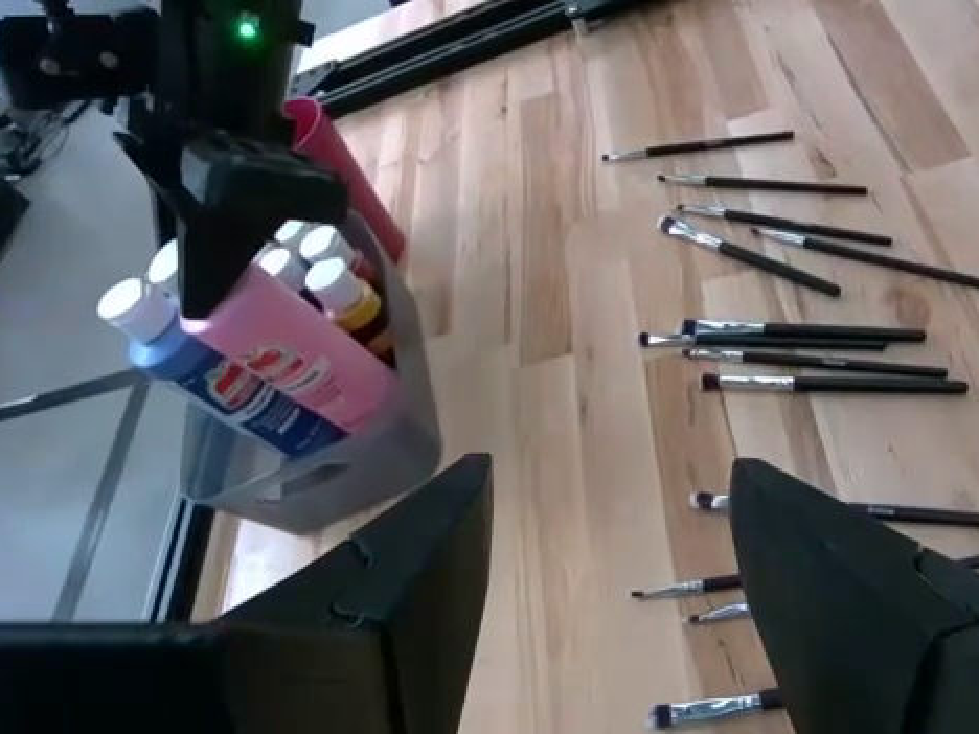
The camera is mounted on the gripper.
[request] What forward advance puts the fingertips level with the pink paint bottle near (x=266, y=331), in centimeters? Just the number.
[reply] 23.4
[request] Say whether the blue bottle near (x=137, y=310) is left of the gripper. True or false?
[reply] true
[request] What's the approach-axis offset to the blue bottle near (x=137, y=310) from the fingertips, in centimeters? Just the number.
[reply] 24.2
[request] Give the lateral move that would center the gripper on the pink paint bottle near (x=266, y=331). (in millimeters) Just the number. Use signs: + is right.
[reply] -156
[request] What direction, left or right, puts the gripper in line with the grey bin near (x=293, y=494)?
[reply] left
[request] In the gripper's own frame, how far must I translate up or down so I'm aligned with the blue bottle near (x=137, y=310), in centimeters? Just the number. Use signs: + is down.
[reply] 2.8
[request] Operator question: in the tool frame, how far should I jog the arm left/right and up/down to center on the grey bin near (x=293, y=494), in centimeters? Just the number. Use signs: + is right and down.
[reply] -16.0, 13.9
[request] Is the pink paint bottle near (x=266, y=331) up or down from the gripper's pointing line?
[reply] down
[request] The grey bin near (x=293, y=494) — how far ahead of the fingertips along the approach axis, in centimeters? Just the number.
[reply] 24.8
